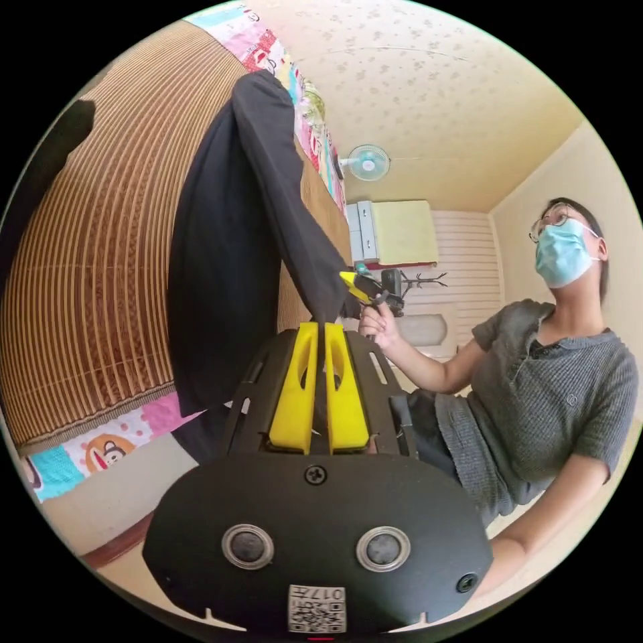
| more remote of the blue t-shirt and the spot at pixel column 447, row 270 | can't see any blue t-shirt |
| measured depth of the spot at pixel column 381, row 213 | 8.4 feet |
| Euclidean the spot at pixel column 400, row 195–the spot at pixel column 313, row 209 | 8.0 feet |
